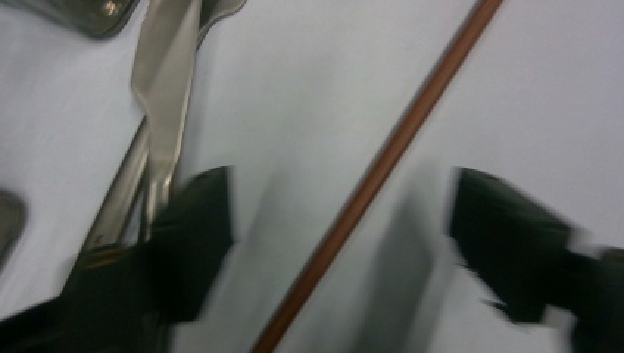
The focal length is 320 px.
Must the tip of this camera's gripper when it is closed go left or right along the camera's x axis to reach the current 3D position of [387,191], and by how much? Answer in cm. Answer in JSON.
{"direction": "right", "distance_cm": 1.8}

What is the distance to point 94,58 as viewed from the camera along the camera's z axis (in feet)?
0.416

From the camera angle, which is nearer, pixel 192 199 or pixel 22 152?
pixel 192 199

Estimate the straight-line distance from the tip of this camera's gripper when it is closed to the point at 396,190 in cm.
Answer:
2.1

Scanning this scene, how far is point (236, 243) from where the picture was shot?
11.2cm

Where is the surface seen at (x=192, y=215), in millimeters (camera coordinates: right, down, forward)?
(-26, 8, 68)

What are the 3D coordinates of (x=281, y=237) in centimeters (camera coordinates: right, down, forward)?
(-1.1, 2.1, 11.2)

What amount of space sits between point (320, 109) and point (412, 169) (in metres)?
0.041

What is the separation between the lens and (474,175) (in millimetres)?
83

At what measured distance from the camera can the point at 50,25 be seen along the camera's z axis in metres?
0.130

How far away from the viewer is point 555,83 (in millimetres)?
122

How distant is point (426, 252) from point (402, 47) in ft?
0.258

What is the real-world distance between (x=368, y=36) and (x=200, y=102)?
0.232ft

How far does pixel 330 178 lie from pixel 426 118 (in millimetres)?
43

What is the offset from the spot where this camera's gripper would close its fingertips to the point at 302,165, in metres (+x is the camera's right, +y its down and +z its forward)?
(-0.013, -0.012, 0.003)

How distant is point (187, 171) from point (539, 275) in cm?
10.7

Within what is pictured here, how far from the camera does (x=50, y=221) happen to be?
0.375 ft

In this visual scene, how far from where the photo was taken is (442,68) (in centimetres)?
12.3

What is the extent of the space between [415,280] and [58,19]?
0.547 feet

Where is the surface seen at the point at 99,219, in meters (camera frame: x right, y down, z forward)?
(-0.075, 0.015, 0.111)

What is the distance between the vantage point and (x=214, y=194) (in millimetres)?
80

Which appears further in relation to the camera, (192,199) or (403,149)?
(403,149)

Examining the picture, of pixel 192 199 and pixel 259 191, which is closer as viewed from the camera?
pixel 192 199

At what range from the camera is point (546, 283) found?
0.203 ft

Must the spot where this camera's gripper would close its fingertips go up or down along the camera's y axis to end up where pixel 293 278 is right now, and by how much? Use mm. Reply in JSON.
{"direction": "down", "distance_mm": 27}
